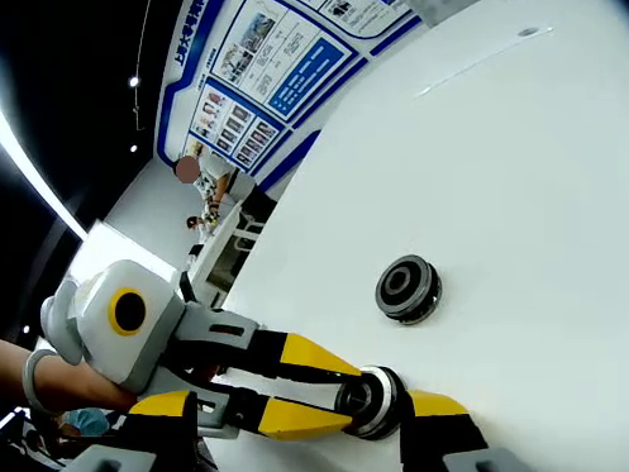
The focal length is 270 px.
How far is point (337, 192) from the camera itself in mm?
398

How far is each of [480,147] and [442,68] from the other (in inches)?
11.46

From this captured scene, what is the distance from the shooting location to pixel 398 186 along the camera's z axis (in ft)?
0.877

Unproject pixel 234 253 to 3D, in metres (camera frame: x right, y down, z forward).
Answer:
(-0.679, 0.144, 2.215)

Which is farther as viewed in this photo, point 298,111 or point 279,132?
point 279,132

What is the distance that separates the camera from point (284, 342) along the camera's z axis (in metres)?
0.143

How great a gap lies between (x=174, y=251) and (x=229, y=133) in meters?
2.008

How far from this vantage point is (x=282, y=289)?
1.132 feet

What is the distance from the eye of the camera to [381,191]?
0.289 metres

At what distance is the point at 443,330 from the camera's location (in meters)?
0.131

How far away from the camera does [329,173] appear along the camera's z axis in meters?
0.491

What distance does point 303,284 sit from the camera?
1.008ft

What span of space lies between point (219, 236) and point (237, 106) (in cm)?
156.1

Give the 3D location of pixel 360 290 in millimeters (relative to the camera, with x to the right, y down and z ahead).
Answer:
(38, 44, 216)

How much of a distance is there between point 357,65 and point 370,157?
6.618 feet

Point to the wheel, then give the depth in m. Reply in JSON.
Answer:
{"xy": [408, 287], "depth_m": 0.147}

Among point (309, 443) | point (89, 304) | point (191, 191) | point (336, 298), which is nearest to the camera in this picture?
point (89, 304)

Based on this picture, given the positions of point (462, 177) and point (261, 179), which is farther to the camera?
point (261, 179)
